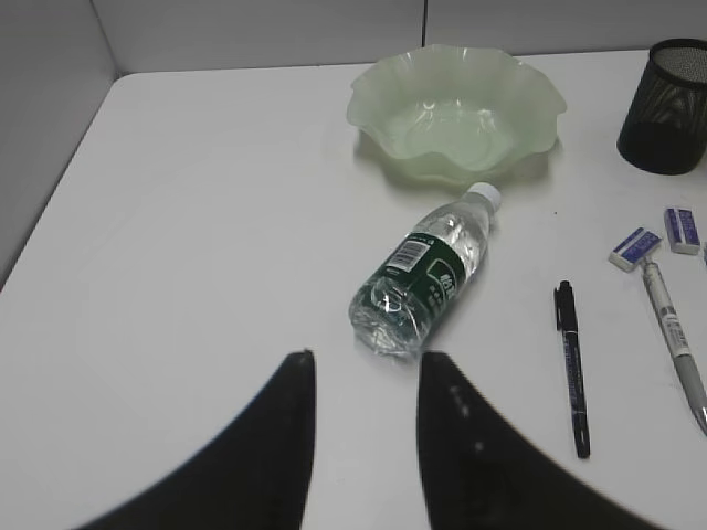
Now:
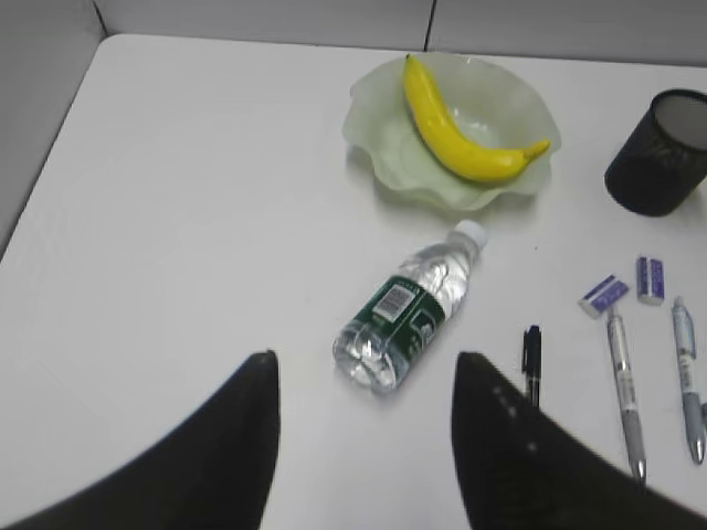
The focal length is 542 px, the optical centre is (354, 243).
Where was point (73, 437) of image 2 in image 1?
[81, 422]
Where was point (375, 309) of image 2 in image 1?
[389, 264]
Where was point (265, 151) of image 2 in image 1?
[272, 153]
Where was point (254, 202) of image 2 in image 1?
[263, 196]
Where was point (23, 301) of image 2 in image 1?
[34, 300]
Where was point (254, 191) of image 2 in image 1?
[263, 187]
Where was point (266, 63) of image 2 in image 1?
[270, 82]
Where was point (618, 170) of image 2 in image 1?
[629, 132]
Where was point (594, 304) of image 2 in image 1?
[625, 255]
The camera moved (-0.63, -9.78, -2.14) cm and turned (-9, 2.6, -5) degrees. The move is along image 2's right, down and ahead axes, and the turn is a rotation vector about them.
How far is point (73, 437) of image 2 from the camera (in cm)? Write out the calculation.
In image 1: (81, 422)
Lens distortion: small
With the camera's turn undone = (81, 422) rotated by (9, -2.6, 5) degrees = (49, 310)
Disparity in y = 310 - 437 = -127 px
Pixels from centre = 310 - 243 = 67 px
Depth = (focal length * move down - pixels from centre * move ahead) / disparity = (542 * (-9.78) - 67 * (-2.14)) / (-127) = (-5300.76 - (-143.38)) / (-127) = -5157.38 / (-127) = 40.6 cm
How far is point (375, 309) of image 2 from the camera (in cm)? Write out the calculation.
In image 1: (389, 264)
Lens distortion: small
With the camera's turn undone = (389, 264) rotated by (9, -2.6, 5) degrees = (366, 181)
Disparity in y = 181 - 309 = -128 px
Pixels from centre = 181 - 243 = -62 px
Depth = (focal length * move down - pixels from centre * move ahead) / disparity = (542 * (-9.78) - (-62) * (-2.14)) / (-128) = (-5300.76 - 132.68) / (-128) = -5433.44 / (-128) = 42.4 cm
